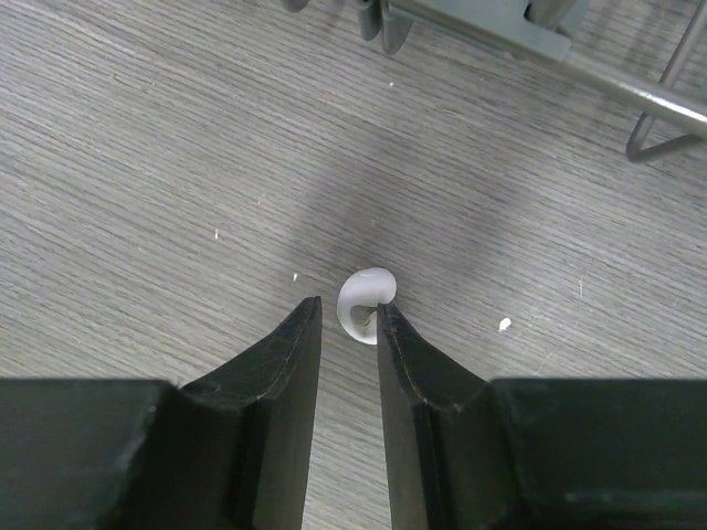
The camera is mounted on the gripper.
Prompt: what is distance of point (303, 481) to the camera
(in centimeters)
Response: 10.6cm

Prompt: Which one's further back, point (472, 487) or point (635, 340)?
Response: point (635, 340)

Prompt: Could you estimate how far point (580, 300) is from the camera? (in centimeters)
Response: 15.4cm

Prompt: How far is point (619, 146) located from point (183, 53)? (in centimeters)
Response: 15.8cm

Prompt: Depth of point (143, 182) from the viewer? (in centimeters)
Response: 16.6cm

